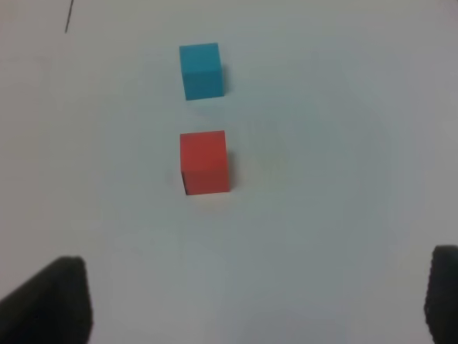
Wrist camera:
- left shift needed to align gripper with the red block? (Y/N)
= Y
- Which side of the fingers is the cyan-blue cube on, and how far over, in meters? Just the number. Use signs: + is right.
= -0.038
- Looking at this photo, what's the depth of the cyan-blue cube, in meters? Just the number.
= 0.468
